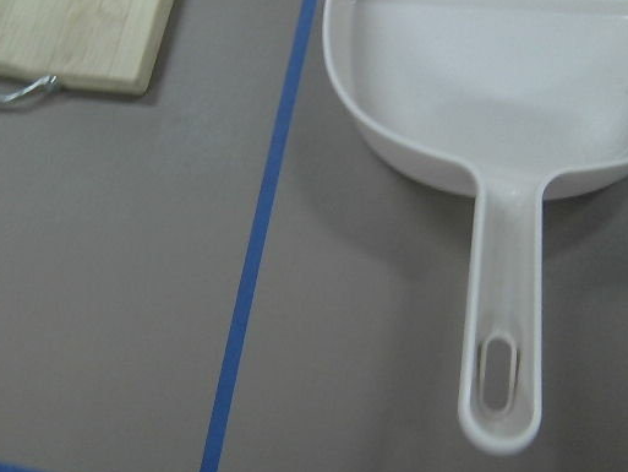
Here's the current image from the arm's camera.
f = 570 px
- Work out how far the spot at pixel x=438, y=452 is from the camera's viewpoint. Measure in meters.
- ~0.298 m
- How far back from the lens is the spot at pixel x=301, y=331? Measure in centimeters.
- ~32.9 cm
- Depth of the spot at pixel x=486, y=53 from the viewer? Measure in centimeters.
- ~36.0 cm
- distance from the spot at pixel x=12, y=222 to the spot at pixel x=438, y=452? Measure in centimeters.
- ~30.4 cm
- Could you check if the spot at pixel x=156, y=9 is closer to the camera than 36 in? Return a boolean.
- true
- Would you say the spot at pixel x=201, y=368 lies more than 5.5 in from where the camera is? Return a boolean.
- true
